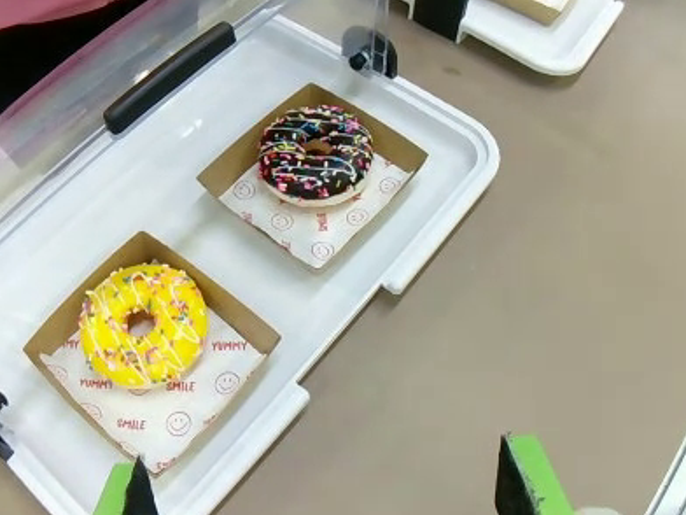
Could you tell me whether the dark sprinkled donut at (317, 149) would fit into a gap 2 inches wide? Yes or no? no
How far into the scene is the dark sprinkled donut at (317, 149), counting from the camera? approximately 19.6 inches
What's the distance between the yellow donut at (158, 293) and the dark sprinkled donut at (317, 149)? approximately 6.6 inches
